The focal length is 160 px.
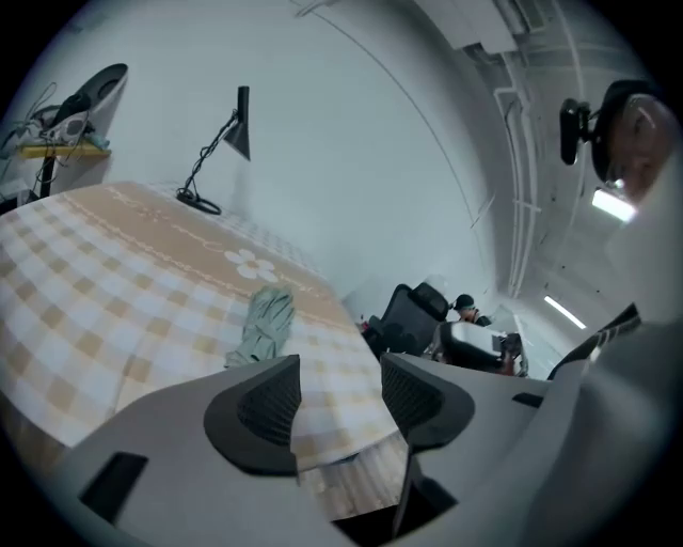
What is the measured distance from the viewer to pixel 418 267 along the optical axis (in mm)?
1573

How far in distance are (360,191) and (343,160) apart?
0.756ft

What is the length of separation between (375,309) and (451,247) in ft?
3.729

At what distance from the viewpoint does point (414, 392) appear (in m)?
0.074

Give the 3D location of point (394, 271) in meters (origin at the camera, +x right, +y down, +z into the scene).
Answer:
(0.502, -0.030, 1.473)

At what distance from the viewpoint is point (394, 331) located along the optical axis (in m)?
1.109

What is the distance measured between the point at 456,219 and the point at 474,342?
1836mm

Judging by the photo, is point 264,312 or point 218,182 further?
point 218,182

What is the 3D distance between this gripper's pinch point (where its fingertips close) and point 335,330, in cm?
36.9

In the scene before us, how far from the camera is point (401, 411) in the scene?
83mm

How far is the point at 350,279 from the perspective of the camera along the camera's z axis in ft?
4.362

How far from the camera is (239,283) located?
0.351 metres

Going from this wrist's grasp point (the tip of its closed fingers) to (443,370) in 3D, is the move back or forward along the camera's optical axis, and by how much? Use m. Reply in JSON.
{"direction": "back", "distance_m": 0.037}

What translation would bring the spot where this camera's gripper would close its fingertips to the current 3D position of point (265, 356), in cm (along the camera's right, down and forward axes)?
(-10.7, 5.3, 7.7)

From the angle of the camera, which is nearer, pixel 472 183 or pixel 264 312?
pixel 264 312

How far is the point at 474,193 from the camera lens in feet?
4.462

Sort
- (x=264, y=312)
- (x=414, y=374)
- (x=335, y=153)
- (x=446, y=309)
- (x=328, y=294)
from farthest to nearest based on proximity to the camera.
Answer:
1. (x=446, y=309)
2. (x=335, y=153)
3. (x=328, y=294)
4. (x=264, y=312)
5. (x=414, y=374)

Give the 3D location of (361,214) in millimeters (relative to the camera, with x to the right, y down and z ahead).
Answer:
(143, -430, 1093)

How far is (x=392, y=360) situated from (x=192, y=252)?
0.461 meters

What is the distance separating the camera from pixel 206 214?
0.513 meters

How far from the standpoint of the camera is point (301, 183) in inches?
34.13

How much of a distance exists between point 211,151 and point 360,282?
128.2cm

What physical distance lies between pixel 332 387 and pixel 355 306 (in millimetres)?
1241

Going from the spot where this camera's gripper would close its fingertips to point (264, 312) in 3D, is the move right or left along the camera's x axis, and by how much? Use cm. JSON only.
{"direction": "left", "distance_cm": 13.7}

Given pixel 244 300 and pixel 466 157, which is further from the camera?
pixel 466 157

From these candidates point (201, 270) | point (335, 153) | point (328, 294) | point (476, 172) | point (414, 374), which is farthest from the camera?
point (476, 172)

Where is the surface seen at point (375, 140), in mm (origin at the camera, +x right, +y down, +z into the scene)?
(223, -881, 864)
